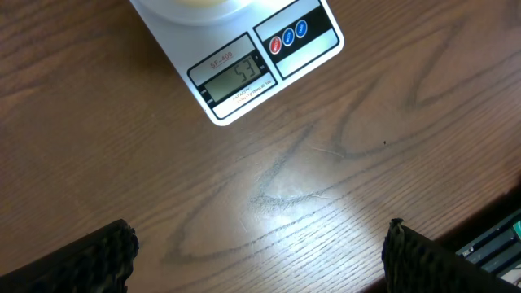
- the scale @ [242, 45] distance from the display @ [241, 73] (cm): 2.5
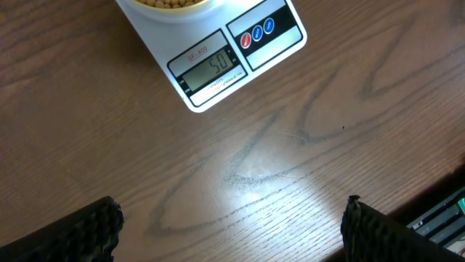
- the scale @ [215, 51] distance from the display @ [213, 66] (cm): 1.5
